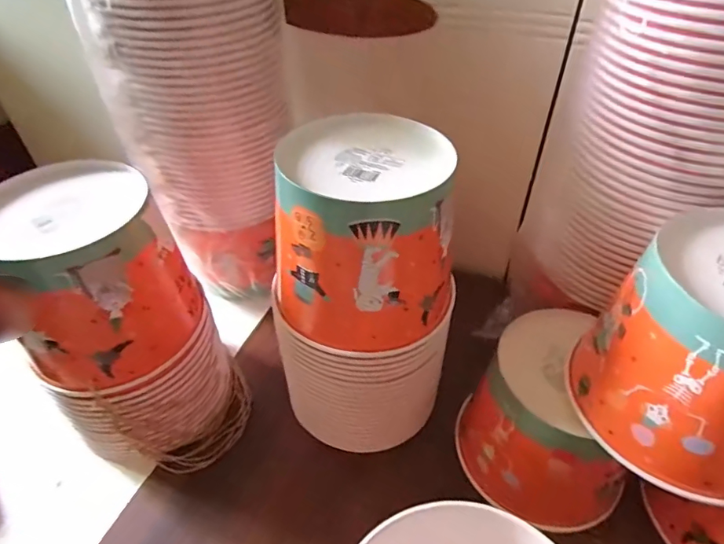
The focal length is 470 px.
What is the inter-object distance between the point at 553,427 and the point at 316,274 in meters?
0.212

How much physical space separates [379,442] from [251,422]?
138 millimetres

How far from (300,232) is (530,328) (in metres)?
0.231

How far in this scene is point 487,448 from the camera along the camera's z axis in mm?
419

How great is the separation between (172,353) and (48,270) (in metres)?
0.133

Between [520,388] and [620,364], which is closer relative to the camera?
[620,364]

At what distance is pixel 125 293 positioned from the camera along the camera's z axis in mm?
360

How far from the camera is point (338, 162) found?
0.354 meters

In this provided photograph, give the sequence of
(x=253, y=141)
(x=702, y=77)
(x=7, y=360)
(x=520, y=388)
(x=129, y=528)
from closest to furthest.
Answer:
(x=702, y=77) < (x=520, y=388) < (x=129, y=528) < (x=253, y=141) < (x=7, y=360)

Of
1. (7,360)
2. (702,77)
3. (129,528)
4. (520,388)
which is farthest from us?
(7,360)

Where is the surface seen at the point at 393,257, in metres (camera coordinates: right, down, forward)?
(0.022, -0.010, 0.325)

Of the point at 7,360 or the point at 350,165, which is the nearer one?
the point at 350,165

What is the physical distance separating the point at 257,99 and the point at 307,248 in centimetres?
21.6

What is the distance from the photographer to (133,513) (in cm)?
42.7

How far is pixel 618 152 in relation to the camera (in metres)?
0.364

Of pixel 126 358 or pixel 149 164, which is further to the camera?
pixel 149 164

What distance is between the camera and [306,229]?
0.324 metres

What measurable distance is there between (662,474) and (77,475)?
0.814 meters

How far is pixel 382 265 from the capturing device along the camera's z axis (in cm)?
32.6

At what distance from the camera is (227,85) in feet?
1.418

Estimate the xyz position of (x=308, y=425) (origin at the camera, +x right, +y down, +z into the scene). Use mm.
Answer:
(-54, 156, 479)

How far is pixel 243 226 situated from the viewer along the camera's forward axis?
55.2 centimetres

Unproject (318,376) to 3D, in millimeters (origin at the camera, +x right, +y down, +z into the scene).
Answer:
(-43, 103, 462)
